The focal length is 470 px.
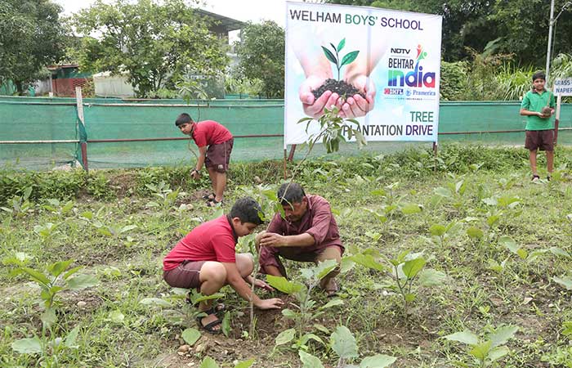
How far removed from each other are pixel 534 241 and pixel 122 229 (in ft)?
12.1

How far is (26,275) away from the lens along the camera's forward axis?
11.5 feet

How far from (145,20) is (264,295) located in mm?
12139

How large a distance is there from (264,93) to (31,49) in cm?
906

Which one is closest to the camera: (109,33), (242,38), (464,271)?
(464,271)

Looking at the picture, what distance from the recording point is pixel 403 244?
4.14 meters

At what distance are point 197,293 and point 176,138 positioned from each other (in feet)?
15.2

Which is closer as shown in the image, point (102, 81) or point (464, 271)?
point (464, 271)

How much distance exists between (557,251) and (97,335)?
9.62ft

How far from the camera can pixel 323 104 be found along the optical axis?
7.07 meters

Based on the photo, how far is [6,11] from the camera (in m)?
13.2

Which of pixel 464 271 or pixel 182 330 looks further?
pixel 464 271

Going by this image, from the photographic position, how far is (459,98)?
1401 centimetres

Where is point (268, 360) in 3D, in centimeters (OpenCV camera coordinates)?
(-9, 92, 242)

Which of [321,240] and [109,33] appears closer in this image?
[321,240]

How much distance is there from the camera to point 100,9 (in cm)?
1315

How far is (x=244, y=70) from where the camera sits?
1872 centimetres

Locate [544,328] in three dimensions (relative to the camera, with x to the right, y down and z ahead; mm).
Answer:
(1483, 827, 2670)

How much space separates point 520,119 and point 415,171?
3.65m

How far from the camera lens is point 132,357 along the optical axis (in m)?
2.47

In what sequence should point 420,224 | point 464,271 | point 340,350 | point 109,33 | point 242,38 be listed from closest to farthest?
1. point 340,350
2. point 464,271
3. point 420,224
4. point 109,33
5. point 242,38

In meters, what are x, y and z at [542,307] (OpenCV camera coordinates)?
(1.62, 0.78, 2.94)

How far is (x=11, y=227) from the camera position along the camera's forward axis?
4.69 metres
